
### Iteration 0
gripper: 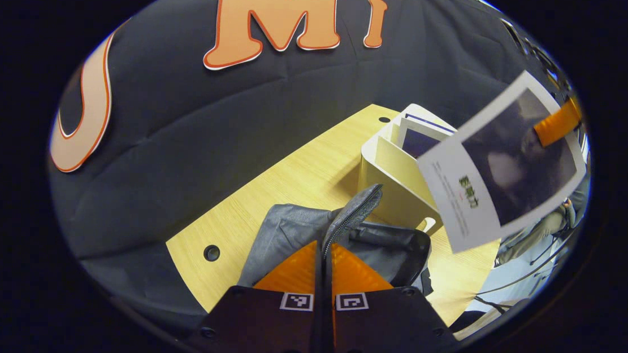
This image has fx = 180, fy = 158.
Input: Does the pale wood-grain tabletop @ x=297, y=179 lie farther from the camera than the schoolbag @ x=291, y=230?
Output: yes

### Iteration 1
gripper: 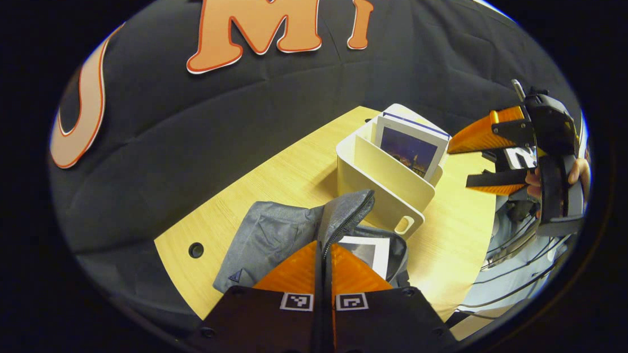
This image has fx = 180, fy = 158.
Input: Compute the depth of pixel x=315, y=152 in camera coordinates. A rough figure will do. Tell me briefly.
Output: Maybe 0.64 m.
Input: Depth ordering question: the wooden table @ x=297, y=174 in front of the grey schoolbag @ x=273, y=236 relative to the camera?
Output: no
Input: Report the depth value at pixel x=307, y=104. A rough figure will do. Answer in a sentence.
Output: I'd say 0.58 m.

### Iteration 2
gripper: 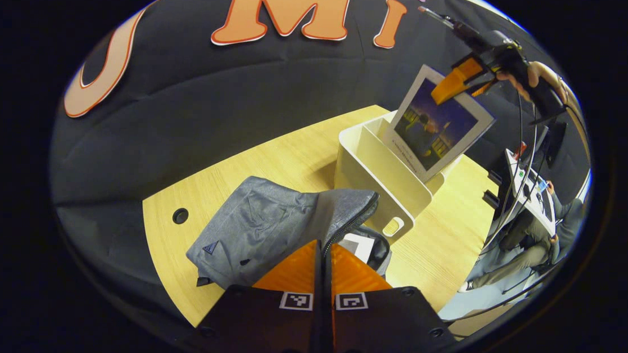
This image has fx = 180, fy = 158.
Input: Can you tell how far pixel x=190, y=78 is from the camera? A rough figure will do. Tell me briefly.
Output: 0.26 m.
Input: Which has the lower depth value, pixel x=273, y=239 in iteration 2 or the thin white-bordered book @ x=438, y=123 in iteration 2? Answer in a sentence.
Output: The thin white-bordered book @ x=438, y=123 in iteration 2 is the nearer one.

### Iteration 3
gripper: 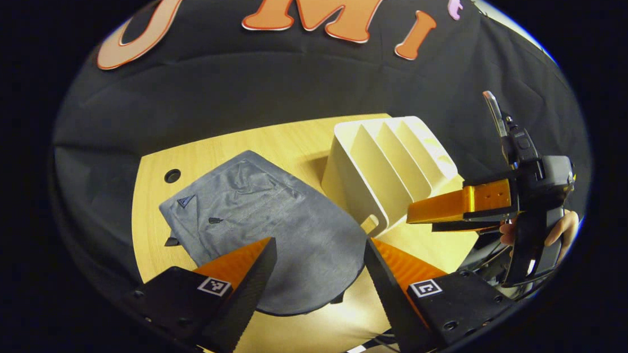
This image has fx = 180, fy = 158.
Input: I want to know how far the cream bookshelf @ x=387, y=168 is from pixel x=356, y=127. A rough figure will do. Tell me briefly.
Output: About 0.14 m apart.
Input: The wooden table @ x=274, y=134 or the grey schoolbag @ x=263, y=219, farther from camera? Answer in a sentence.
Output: The wooden table is more distant.
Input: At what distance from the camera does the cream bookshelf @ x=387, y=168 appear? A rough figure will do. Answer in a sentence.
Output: I'd say 0.36 m.
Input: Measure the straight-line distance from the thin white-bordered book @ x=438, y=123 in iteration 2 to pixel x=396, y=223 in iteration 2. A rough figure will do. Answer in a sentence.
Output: The distance is about 0.29 m.
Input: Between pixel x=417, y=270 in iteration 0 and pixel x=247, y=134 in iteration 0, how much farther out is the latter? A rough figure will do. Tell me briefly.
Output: Something like 0.14 m.
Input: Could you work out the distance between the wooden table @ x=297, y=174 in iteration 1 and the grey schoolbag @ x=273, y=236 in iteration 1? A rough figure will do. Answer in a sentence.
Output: That's roughly 0.25 m.
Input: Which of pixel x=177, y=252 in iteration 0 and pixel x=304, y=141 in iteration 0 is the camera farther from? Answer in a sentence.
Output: Pixel x=304, y=141 in iteration 0 is the more distant one.
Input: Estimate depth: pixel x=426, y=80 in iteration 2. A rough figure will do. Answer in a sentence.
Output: That's 0.24 m.
